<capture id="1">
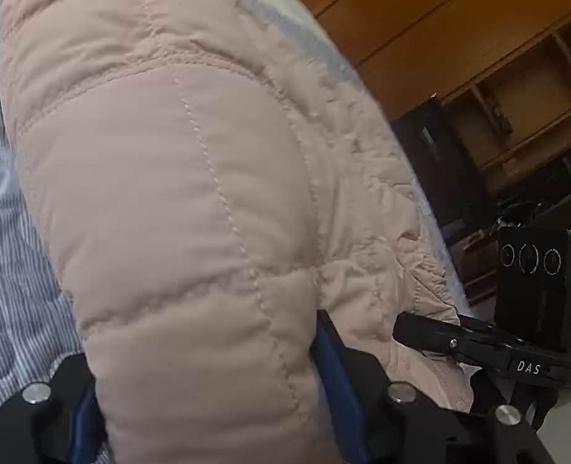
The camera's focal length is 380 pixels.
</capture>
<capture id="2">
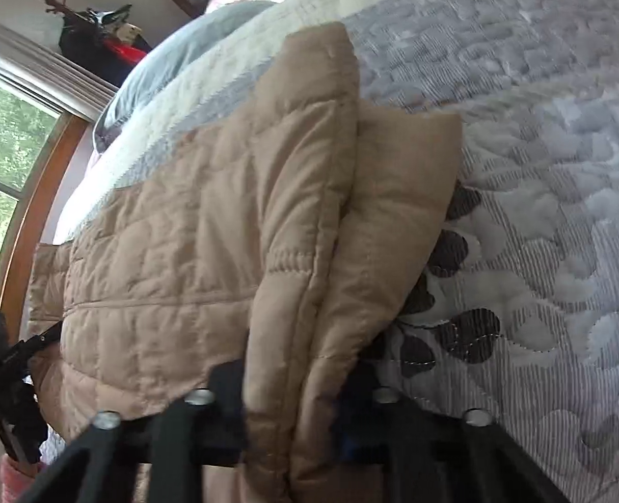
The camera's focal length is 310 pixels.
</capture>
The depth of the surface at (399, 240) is 9.7 cm.
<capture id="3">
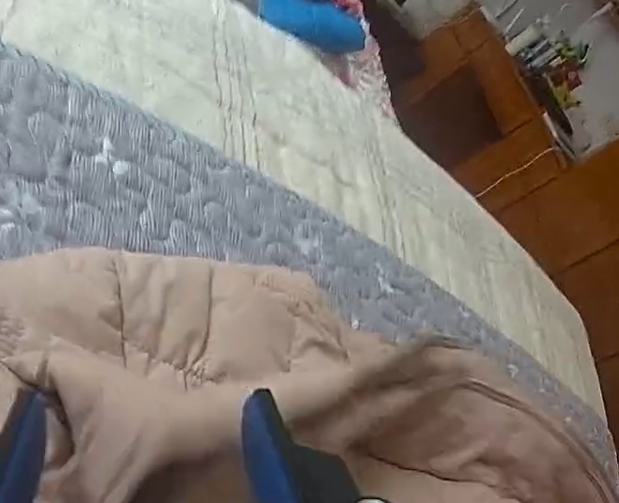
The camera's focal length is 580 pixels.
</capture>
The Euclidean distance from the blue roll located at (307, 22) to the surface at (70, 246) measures 122.2 cm.
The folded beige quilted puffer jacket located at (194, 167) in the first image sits 9.1 cm from the camera.
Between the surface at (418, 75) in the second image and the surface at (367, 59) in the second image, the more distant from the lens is the surface at (367, 59) in the second image.
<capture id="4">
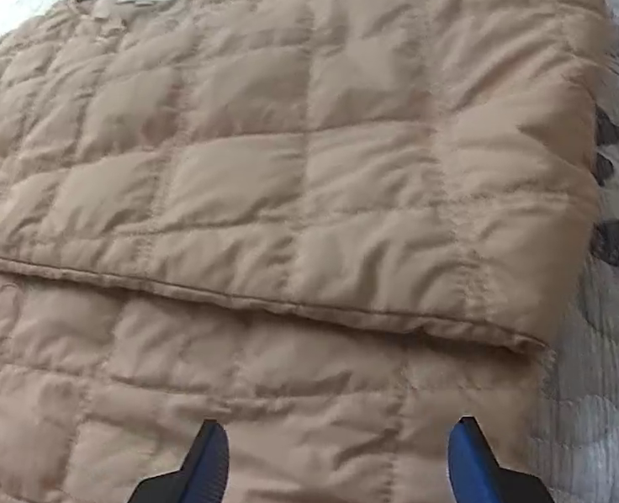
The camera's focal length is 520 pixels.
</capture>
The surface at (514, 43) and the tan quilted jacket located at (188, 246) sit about 14.0 cm from each other.
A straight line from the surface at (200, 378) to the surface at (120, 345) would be 3.6 cm long.
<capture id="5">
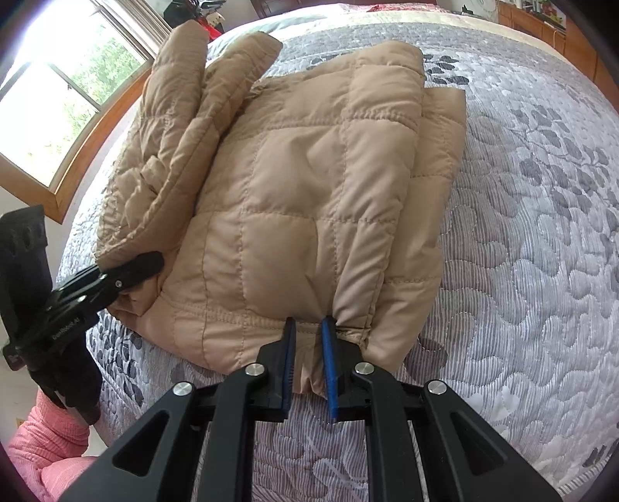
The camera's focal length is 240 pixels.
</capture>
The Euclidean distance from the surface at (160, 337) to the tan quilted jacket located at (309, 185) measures 14.7 cm.
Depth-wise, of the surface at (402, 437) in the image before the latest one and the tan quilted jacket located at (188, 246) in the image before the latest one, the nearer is the surface at (402, 437) in the image before the latest one.
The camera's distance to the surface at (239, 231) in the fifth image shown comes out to 12.5 cm.
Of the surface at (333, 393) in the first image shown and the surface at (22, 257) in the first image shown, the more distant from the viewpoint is the surface at (22, 257) in the first image shown.
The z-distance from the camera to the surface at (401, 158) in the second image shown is 10.2 cm.
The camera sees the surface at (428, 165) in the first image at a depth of 118.0 cm.
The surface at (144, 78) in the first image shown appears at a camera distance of 9.3 cm.
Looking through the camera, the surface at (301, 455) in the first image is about 8.6 cm away.
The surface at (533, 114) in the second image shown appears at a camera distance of 11.0 cm.
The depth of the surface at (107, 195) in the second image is 42.4 cm.
